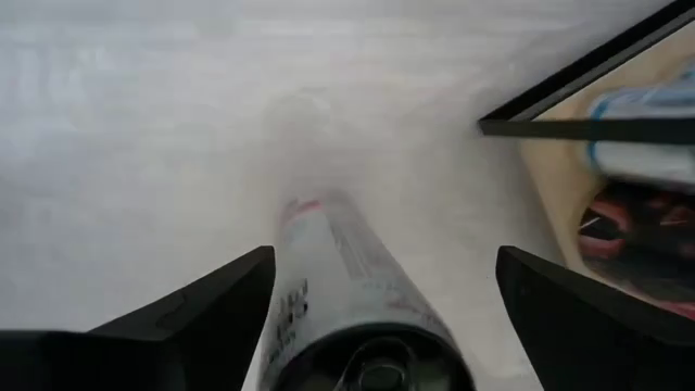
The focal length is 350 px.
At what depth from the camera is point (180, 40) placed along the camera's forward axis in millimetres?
195

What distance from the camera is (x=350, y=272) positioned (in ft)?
0.344

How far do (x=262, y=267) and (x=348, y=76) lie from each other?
15.5 centimetres

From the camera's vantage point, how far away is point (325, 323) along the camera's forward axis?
83 mm

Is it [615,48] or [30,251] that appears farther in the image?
[615,48]

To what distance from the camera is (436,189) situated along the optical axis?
0.794 ft

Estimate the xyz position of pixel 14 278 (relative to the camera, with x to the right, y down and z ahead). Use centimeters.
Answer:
(-20.2, 4.8, 21.0)

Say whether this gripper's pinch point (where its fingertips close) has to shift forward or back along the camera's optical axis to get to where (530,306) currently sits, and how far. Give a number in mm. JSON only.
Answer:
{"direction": "back", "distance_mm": 22}

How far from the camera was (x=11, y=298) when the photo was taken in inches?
8.34

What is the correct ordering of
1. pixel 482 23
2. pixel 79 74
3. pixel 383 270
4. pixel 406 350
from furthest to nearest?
pixel 482 23
pixel 79 74
pixel 383 270
pixel 406 350

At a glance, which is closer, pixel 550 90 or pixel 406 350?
pixel 406 350

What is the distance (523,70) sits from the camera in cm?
23.3

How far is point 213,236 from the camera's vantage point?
0.733 feet

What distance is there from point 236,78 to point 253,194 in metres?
0.070

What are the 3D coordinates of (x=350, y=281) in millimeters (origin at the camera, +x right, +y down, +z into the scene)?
(0, 23, 99)

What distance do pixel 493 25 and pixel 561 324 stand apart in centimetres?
20.6

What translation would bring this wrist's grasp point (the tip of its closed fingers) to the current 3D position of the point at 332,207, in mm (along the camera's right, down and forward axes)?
(-21, -14, 99)

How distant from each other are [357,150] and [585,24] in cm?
17.6

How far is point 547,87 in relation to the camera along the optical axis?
0.773 feet

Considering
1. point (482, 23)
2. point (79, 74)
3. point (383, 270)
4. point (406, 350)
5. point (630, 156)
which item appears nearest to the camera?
point (406, 350)

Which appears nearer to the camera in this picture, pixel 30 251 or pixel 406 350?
pixel 406 350

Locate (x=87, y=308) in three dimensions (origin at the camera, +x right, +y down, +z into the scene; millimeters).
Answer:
(-167, 70, 221)

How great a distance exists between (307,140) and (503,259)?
0.148 m

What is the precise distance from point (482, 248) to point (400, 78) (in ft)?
0.446

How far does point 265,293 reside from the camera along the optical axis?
0.319 ft

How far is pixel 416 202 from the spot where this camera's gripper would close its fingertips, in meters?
0.138

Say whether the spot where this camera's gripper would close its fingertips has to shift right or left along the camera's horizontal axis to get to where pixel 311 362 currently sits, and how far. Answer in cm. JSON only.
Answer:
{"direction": "left", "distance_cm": 1.9}
